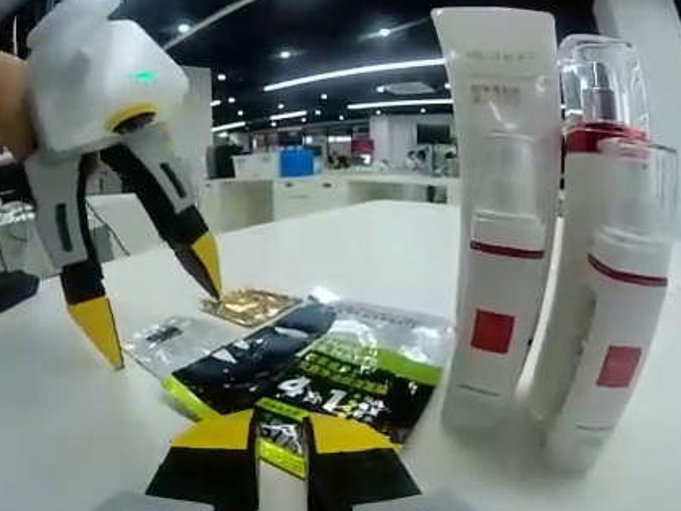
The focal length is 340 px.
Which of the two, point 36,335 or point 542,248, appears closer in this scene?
point 542,248

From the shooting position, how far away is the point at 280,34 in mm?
3701

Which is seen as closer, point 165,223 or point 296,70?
point 165,223

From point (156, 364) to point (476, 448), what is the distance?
0.18m

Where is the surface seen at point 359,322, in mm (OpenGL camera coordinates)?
(14, -46, -233)

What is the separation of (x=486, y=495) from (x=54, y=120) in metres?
0.24

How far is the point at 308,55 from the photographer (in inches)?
170.05

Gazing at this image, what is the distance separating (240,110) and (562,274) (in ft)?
18.90

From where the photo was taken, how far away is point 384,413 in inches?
5.77

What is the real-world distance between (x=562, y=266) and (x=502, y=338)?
4.1cm

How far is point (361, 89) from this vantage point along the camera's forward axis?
5.11m

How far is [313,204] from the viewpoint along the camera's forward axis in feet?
9.22

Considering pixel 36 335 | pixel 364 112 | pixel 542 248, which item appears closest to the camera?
pixel 542 248

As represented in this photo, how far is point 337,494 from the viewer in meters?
0.07

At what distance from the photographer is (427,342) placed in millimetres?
207

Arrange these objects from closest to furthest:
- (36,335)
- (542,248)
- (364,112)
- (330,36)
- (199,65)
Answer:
(542,248)
(36,335)
(330,36)
(199,65)
(364,112)

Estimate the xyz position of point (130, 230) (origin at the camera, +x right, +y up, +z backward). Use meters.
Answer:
(-1.188, 0.155, -1.686)

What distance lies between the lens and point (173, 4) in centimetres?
258.8

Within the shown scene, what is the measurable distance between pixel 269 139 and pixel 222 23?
2.05m

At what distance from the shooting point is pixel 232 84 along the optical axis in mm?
4933

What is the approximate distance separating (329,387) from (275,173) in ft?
9.92

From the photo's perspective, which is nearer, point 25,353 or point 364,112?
point 25,353

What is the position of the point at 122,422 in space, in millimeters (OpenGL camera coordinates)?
(-103, -82, -126)
